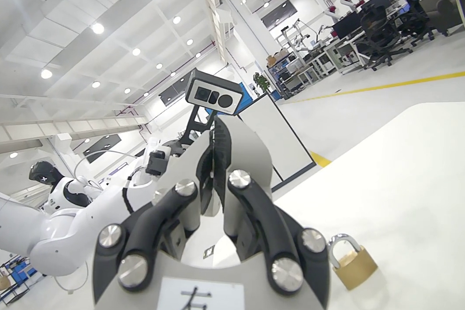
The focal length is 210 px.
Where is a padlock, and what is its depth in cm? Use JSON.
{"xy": [355, 267], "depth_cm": 22.5}
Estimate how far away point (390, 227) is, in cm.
26.1
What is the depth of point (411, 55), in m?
3.097
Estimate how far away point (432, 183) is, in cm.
26.9
